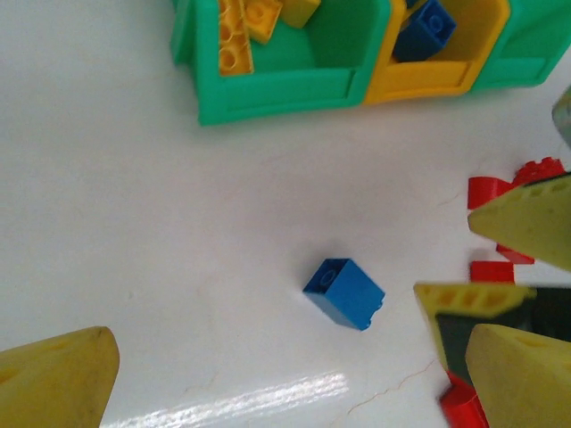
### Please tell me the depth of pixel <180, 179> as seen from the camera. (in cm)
Approximately 22.6 centimeters.

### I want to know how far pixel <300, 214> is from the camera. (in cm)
Approximately 25.9 centimeters.

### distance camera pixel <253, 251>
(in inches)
9.5 inches, roughly.

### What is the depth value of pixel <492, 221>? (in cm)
21.7 centimeters, roughly.

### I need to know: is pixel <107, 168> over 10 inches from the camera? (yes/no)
no

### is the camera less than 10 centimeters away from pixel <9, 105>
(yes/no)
no

